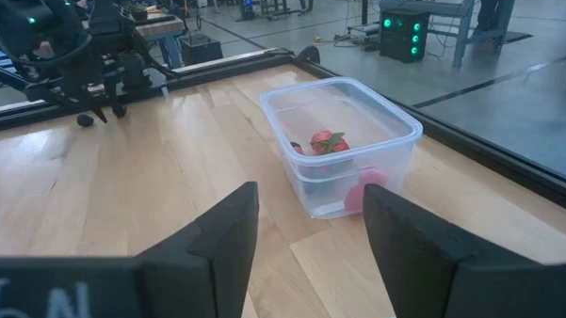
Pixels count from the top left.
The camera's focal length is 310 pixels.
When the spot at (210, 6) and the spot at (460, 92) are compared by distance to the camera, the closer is the spot at (460, 92).
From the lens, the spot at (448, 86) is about 9.1 feet away.
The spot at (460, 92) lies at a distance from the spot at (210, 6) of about 12.6 feet.
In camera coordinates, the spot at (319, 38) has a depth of 13.9 feet.
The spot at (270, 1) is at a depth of 15.9 feet.
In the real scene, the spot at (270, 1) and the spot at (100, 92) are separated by 15.8 feet, point to point.
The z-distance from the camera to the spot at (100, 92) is 2.1 feet.
